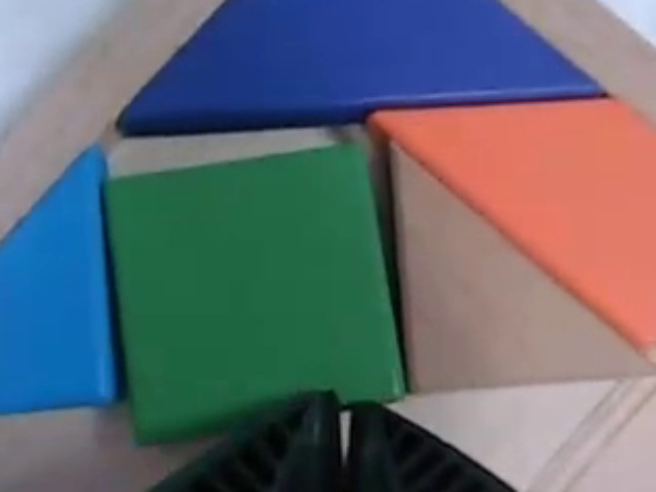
Before I pick it up, is the green square wider than 1 cm? (Y/N) Y.
How far does the camera sit from the plain wooden triangle at (x=490, y=322) (cm)? 12.4 cm.
